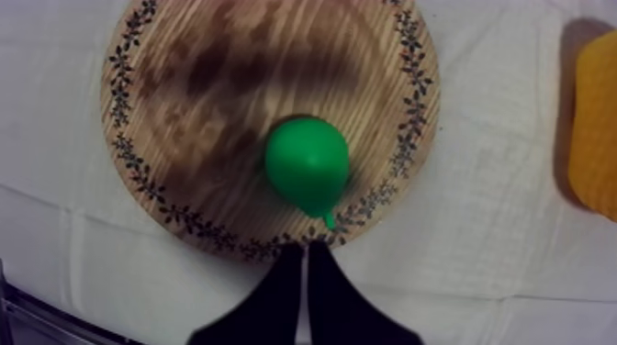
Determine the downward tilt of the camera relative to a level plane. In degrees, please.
83
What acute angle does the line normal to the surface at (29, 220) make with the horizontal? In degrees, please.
90
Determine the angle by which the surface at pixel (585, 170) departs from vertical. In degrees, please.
11
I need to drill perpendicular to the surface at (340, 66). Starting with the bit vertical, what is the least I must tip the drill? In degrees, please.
3
